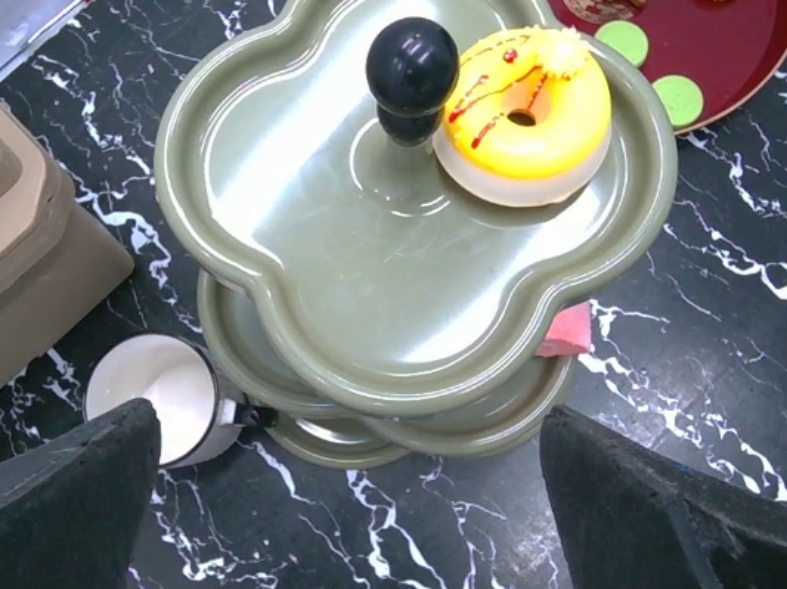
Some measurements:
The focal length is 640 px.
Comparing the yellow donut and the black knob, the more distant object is the yellow donut.
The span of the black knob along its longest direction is 4.2 centimetres.
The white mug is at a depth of 40.3 centimetres.
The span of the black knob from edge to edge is 2.6 centimetres.
